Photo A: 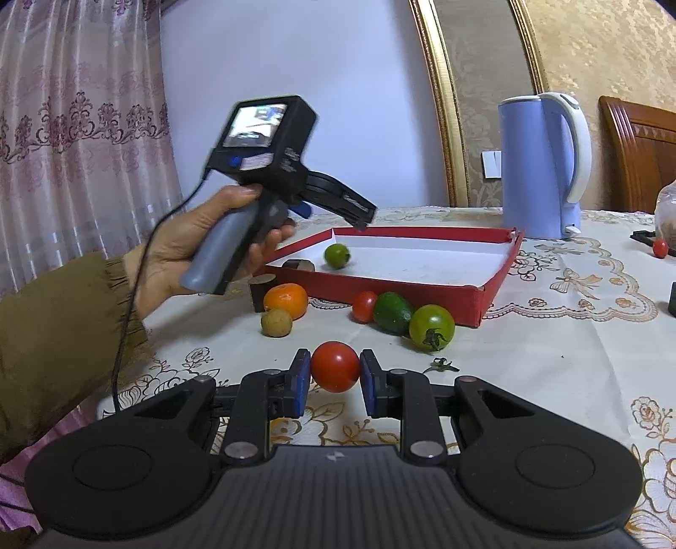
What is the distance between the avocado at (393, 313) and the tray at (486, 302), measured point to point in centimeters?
8.0 cm
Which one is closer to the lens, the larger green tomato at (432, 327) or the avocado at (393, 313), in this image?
the larger green tomato
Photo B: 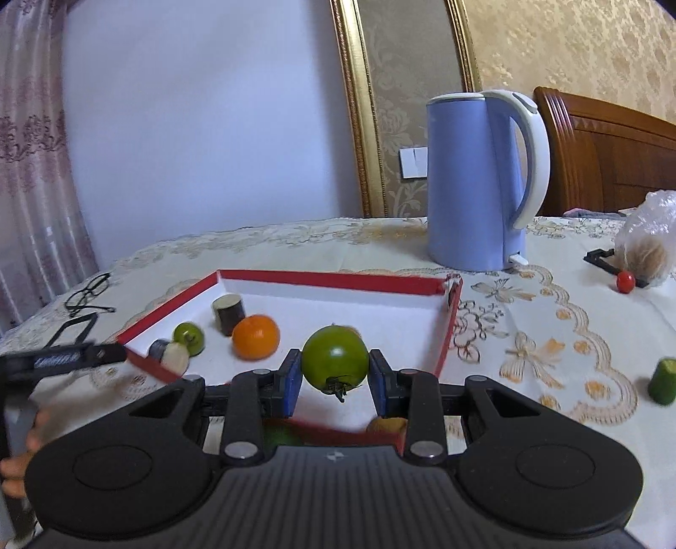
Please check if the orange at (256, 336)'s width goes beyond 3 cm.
yes
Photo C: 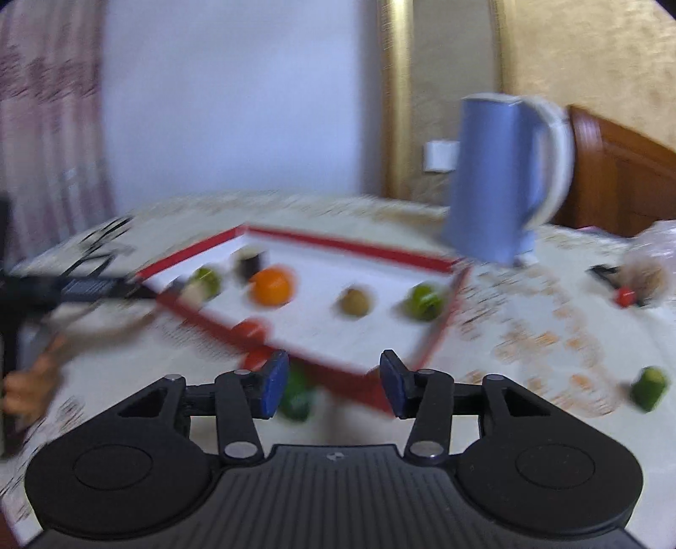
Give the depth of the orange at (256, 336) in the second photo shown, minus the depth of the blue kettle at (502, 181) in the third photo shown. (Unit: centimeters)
-8.0 cm
